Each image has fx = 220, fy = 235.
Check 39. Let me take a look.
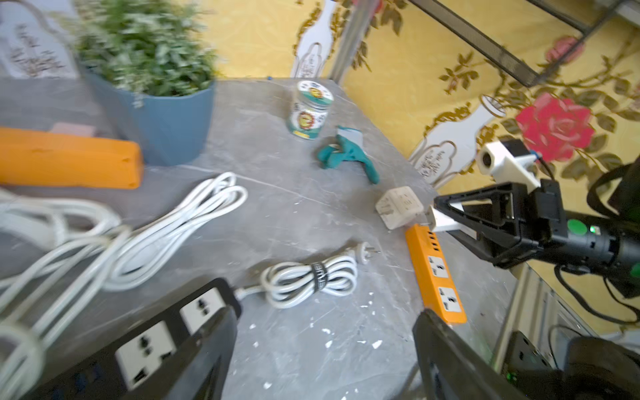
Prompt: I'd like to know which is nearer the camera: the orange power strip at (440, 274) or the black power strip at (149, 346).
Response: black power strip

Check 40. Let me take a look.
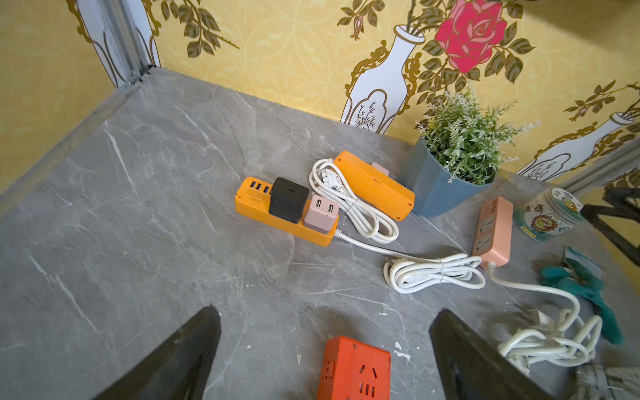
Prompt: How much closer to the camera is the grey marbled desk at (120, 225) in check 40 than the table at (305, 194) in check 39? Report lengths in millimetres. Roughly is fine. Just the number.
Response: 110

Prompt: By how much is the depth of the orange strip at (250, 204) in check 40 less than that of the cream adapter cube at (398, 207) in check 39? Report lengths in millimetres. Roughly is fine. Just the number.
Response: 72

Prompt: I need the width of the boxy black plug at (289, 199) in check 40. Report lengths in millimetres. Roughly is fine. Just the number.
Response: 47

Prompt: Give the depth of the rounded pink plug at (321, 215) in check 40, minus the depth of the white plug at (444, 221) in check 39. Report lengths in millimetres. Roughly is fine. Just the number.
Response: 59

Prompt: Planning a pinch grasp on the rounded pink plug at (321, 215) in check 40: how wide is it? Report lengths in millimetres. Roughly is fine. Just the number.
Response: 39

